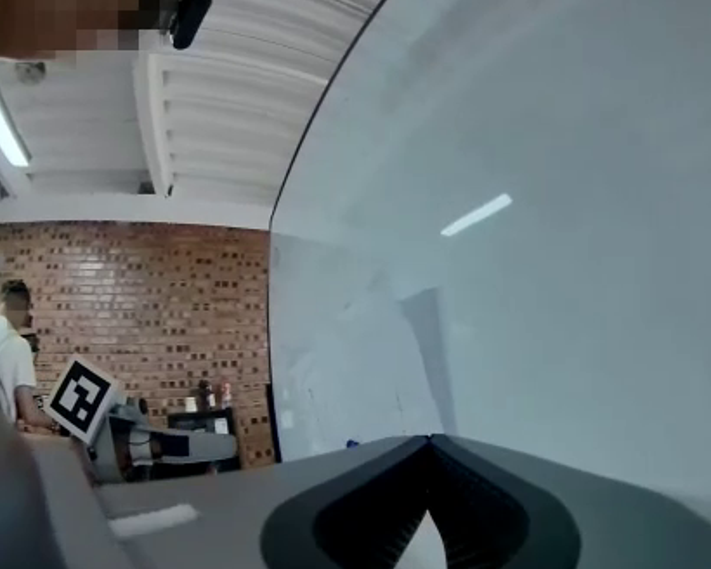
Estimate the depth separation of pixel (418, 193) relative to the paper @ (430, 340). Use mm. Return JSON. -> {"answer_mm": 27}
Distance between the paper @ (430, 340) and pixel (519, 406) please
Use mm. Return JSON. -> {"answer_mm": 76}
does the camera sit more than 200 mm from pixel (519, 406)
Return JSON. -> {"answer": false}
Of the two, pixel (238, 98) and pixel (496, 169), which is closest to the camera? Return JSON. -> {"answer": "pixel (496, 169)"}
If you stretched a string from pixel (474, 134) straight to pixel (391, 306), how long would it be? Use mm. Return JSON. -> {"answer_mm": 146}
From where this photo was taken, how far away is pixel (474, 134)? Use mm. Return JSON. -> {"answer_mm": 150}
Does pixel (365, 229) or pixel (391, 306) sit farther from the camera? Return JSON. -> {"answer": "pixel (365, 229)"}
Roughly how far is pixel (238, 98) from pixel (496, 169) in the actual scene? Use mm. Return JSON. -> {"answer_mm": 1933}
